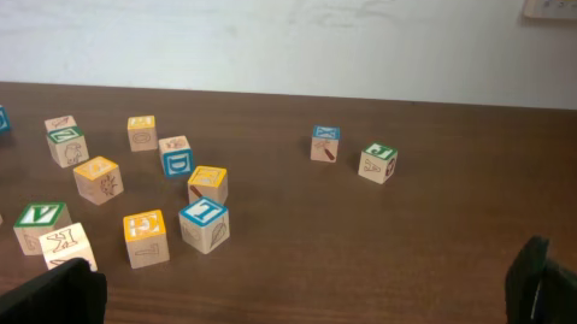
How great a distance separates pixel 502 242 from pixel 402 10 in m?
0.36

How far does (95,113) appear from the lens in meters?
0.55

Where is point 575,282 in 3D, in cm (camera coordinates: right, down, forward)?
(5.6, 2.4, 7.8)

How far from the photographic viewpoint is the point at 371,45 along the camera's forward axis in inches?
23.21

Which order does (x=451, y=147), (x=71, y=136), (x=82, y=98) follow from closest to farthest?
(x=71, y=136)
(x=451, y=147)
(x=82, y=98)

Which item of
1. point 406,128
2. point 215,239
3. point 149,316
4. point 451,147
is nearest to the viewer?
point 149,316

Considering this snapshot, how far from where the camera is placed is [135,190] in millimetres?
404

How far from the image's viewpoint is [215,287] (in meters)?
0.31

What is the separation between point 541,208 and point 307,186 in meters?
0.24

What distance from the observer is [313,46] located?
59.2 cm

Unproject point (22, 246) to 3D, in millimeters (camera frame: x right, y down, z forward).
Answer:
(-217, 69, 318)

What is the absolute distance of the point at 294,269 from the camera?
0.33 metres

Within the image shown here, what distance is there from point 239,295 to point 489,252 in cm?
22.4

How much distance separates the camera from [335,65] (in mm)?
609

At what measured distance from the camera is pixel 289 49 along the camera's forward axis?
0.60 metres

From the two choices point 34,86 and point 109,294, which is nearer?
point 109,294

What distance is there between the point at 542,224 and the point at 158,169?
404 millimetres

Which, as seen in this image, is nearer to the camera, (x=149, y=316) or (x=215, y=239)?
(x=149, y=316)

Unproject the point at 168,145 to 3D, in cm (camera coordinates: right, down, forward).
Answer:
(-13.0, -1.8, 42.0)

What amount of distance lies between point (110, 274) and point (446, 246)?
0.943 ft

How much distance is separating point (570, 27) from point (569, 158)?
0.21 metres

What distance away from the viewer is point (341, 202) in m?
0.40
